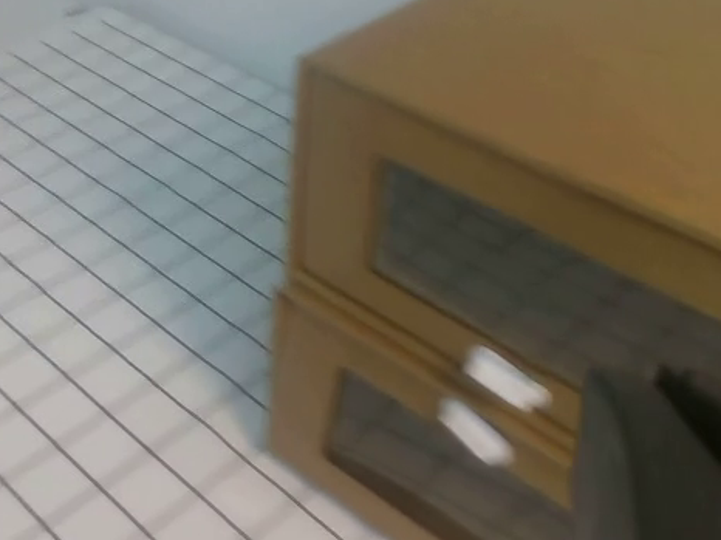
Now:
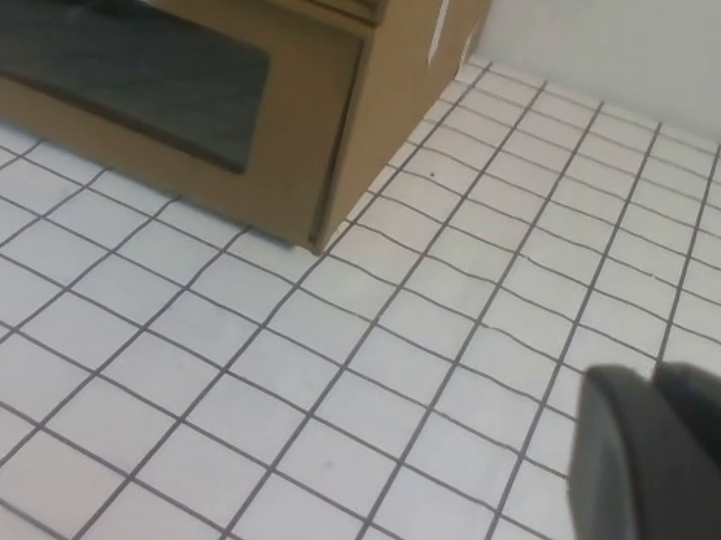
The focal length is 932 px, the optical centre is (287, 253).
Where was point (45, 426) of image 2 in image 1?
out of view
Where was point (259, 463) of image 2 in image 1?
out of view
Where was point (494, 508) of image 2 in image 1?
out of view
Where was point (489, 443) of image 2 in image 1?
out of view
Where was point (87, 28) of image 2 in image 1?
[429, 456]
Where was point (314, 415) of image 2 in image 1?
out of view
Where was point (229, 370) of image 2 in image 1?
out of view
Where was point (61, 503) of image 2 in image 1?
out of view
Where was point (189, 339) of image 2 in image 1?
out of view
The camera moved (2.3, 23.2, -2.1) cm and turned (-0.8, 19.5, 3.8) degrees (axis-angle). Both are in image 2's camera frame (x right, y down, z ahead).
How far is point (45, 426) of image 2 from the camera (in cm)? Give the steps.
Same point in image 1: out of view, so can't triangulate
Estimated depth: about 40.9 cm
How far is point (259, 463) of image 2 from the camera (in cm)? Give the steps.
Same point in image 1: out of view, so can't triangulate
Estimated depth: about 41.4 cm
